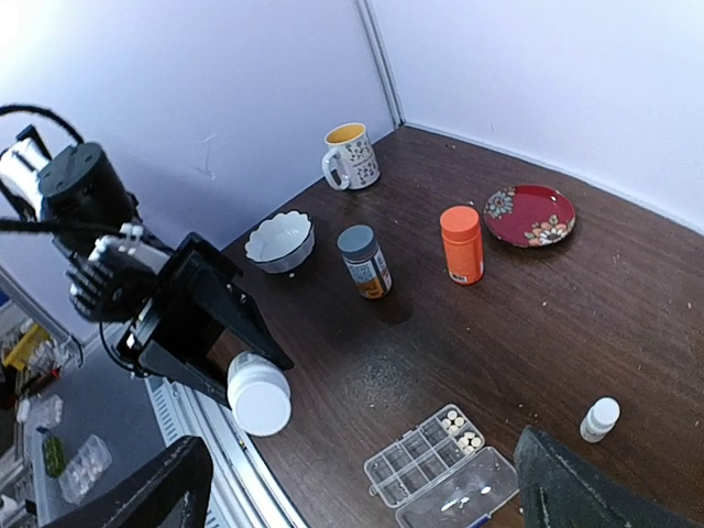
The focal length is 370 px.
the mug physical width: 107 mm
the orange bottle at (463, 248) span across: 51 mm
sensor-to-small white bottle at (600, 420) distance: 289 mm
